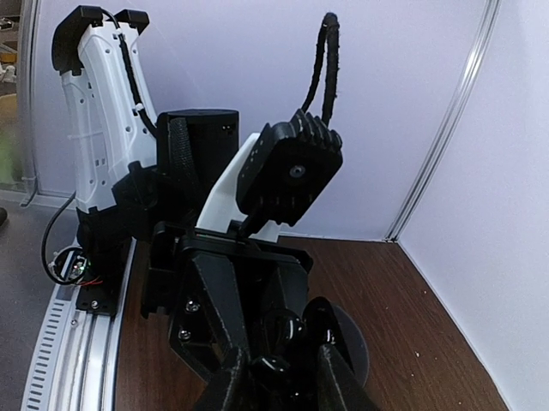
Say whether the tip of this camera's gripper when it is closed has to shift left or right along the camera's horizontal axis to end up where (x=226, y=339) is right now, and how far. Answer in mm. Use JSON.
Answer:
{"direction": "left", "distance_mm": 22}

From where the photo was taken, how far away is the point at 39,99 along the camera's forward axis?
0.430 m

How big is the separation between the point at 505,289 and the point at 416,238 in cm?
32.8

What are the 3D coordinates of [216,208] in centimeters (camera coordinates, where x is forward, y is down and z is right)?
(16.1, 0.3, -3.5)

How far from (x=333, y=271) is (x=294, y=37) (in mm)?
504

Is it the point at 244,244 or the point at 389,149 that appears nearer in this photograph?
the point at 244,244

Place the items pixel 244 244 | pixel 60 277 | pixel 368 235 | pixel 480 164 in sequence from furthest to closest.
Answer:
pixel 368 235
pixel 480 164
pixel 60 277
pixel 244 244

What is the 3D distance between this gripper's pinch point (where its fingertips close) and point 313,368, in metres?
0.013

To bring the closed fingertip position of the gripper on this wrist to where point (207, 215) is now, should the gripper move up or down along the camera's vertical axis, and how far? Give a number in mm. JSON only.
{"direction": "up", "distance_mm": 48}

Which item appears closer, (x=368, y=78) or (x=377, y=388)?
(x=377, y=388)

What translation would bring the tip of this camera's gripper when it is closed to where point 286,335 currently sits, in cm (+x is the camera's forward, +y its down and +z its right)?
(1.0, -0.5, 0.1)

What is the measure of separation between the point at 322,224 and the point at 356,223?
11.0 centimetres

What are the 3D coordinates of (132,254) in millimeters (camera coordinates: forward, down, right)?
(500, 97, -278)

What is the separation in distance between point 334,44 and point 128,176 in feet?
0.682

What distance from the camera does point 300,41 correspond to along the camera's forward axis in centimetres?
51.4

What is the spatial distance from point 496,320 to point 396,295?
255 mm

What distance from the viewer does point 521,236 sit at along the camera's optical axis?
0.475 metres

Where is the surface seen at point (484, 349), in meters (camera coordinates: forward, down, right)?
(0.498, 0.339, 0.476)

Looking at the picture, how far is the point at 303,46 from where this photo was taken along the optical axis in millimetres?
521

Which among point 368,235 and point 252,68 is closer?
point 252,68

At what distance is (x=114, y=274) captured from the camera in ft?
1.412

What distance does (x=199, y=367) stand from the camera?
12.6 centimetres

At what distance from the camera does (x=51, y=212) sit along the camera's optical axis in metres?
0.497

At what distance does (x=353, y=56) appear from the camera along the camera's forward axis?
21.78 inches

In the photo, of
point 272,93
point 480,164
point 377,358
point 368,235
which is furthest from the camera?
point 368,235

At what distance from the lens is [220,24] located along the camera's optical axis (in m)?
0.460

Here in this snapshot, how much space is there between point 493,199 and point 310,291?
482 mm
